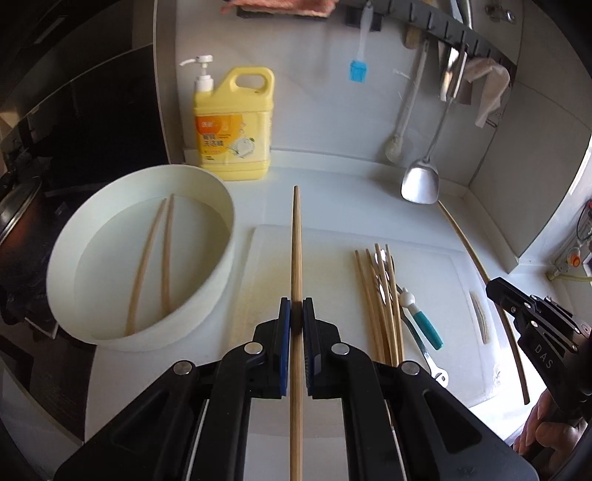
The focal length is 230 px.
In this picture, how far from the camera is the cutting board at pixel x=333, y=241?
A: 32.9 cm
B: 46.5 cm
A: 32.9 cm
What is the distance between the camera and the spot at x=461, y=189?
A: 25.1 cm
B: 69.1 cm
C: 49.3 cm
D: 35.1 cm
C: 49.3 cm
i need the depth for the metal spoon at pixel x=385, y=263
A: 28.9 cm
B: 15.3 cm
A: 28.9 cm
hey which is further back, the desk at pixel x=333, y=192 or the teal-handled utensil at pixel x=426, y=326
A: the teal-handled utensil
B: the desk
B: the desk
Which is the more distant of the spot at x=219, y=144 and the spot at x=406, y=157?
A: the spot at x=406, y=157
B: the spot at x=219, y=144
A: the spot at x=406, y=157
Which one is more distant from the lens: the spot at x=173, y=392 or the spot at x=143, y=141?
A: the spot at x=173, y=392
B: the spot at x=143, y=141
B: the spot at x=143, y=141
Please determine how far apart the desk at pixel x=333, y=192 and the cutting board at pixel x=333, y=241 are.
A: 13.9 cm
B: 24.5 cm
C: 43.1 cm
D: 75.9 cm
A: 13.9 cm
